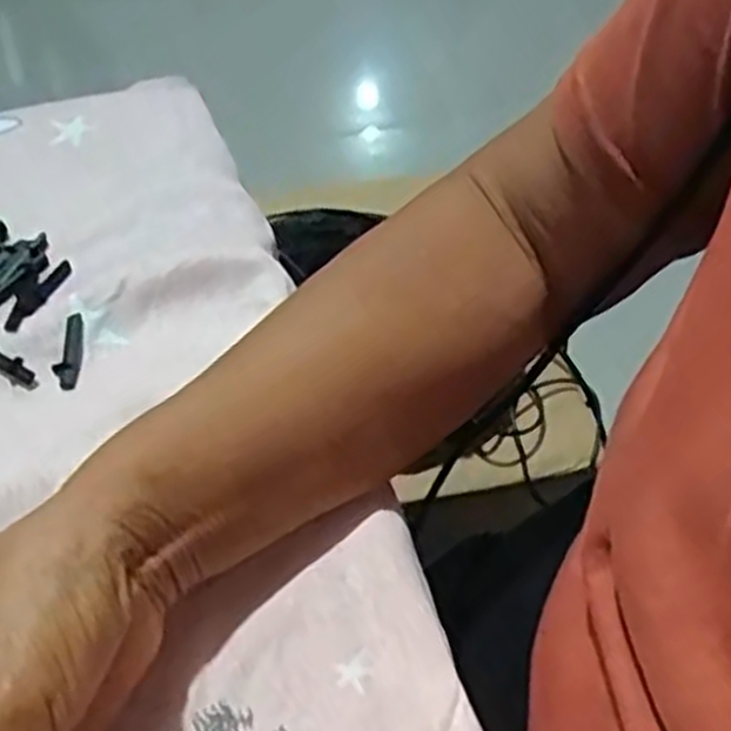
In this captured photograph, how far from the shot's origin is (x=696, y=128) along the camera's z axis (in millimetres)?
296

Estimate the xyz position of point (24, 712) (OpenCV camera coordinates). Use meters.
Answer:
(-0.087, 0.089, 0.230)

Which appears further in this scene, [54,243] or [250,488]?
[54,243]

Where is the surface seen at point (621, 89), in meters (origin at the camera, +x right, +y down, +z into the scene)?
(0.090, -0.097, 0.314)

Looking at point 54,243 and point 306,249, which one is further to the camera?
point 306,249

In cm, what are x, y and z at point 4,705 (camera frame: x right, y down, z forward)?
(-9.1, 8.6, 22.8)

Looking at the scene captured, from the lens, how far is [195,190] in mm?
455

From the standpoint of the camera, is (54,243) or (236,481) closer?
(236,481)

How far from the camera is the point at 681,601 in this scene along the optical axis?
263 mm

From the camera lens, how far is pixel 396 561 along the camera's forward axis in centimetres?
34.1

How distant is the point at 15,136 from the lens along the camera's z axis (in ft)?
1.573

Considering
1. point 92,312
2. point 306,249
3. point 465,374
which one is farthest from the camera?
point 306,249

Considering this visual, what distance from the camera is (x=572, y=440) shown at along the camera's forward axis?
65.3 centimetres

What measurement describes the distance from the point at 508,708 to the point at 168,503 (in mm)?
178

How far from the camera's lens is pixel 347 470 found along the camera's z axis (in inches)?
13.07

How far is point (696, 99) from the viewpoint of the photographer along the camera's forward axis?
0.957 ft

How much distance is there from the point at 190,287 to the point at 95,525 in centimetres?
17.0

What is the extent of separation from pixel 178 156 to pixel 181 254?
0.073m

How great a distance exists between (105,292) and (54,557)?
0.177 meters

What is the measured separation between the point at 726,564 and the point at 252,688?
0.162 metres

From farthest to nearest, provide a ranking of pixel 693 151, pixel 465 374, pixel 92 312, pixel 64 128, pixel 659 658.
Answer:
pixel 64 128, pixel 92 312, pixel 465 374, pixel 693 151, pixel 659 658

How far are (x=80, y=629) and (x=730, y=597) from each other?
18.2cm

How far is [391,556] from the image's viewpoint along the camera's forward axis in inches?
13.46
